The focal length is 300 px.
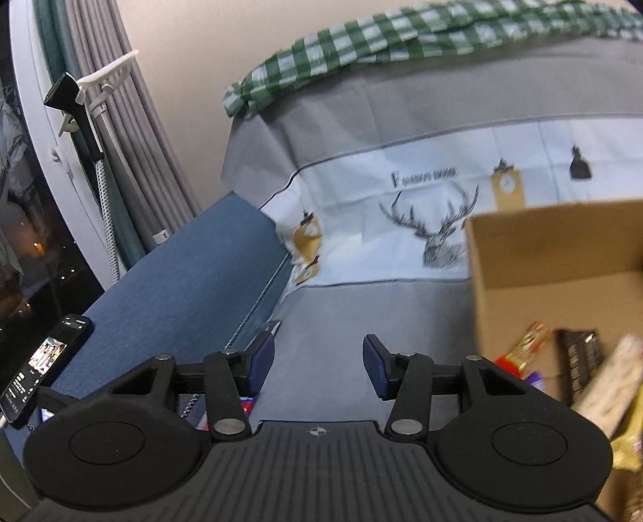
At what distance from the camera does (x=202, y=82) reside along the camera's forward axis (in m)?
0.729

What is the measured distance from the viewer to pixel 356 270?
0.493 meters

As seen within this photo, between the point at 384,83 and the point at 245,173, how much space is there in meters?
0.330

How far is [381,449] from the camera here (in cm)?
5.0

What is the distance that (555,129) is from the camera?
38.1 cm

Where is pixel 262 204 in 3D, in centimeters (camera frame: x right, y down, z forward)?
(-10.5, -12.0, 53.6)

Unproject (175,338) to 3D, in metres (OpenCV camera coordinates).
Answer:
(-0.166, 0.079, 0.315)

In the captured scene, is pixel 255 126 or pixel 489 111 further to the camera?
pixel 255 126

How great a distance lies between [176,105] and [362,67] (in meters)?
0.656

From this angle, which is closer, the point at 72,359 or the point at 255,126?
the point at 72,359

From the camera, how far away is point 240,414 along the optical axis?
62 millimetres

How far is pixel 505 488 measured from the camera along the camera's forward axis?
34mm

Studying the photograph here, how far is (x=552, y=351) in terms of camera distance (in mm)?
216

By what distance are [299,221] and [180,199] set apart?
1.941 feet

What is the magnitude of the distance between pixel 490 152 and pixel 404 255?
0.835ft

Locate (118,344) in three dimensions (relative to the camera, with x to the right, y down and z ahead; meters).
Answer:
(-0.215, 0.080, 0.263)

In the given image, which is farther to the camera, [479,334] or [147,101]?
[147,101]

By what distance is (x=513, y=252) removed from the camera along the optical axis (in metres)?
0.284

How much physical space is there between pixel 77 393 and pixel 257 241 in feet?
1.185

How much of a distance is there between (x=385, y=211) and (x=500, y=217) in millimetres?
296

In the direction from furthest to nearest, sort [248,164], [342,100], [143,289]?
[248,164], [342,100], [143,289]

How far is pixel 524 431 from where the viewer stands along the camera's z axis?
0.047m

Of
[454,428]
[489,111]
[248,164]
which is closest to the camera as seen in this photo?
[454,428]
